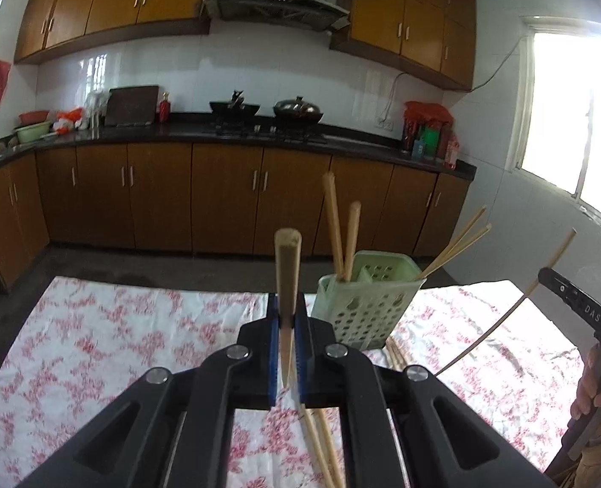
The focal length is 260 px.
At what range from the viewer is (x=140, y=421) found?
4.2cm

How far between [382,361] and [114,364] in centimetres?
38.7

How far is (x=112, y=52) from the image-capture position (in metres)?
1.164

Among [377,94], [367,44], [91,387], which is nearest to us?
[91,387]

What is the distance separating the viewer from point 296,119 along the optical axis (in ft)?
4.735

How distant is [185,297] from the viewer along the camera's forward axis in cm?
40.7

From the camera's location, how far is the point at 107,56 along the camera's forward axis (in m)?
1.165

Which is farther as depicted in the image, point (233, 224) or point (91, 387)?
point (233, 224)

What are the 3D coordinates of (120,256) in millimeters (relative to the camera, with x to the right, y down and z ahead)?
(-1151, 90, 1390)

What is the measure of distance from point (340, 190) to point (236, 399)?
1.503 m

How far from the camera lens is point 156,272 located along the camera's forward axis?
135.9 centimetres

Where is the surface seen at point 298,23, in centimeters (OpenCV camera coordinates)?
(1.3, -151.5, 133.0)

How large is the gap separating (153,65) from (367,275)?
199.2 centimetres

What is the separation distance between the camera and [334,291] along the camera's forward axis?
0.960ft

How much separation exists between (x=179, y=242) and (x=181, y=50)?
136.9cm

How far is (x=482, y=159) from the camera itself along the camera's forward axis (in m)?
1.528

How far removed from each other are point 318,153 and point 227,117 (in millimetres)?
577

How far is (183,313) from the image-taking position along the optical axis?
1.229ft

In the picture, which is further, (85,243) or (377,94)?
(377,94)

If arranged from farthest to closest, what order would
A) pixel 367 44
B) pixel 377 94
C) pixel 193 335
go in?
pixel 377 94 → pixel 367 44 → pixel 193 335

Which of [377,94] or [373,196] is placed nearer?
[373,196]

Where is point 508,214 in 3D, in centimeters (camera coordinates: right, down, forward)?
(140.3, -18.6, 133.9)

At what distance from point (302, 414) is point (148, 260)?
149.9cm
